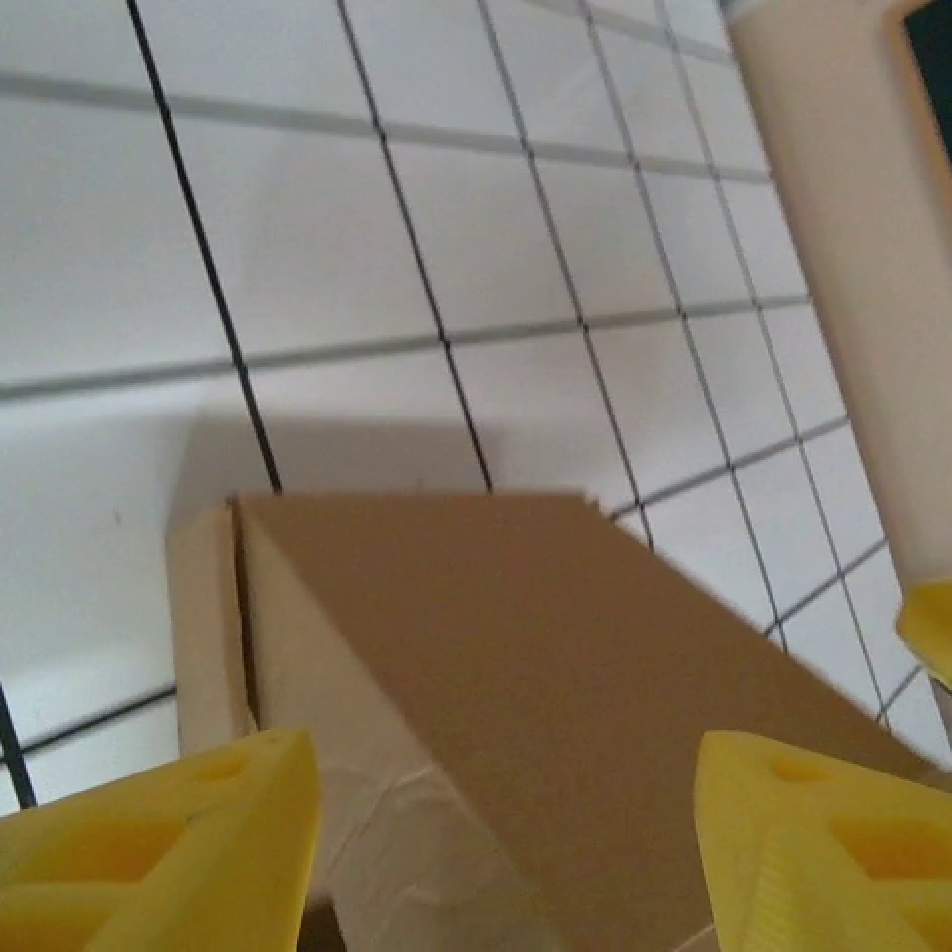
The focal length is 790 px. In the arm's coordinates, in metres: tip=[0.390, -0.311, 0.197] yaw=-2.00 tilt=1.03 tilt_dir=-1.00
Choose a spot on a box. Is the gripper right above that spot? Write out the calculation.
Box: at (502, 673)
Where the gripper would land: (70, 761)
Gap right in the image ~ 0.066 m
Gap up in the image ~ 0.021 m
Image right, in the arm's axes = (cos(yaw), sin(yaw)) = (cos(-2.00), sin(-2.00)) = (-0.416, -0.909)
Image up, in the arm's axes = (-sin(yaw), cos(yaw)) = (0.909, -0.416)
Move = gap right * image right + gap up * image up = 0.066 * (-0.416, -0.909) + 0.021 * (0.909, -0.416) = (-0.008, -0.069) m
New position = tip + move = (0.390, -0.311) + (-0.008, -0.069) = (0.382, -0.380) m
Distance to move = sqrt((-0.008)**2 + (-0.069)**2) = 0.069 m
Lined up (within 0.02 m)? 0.069 >= 0.02, so no
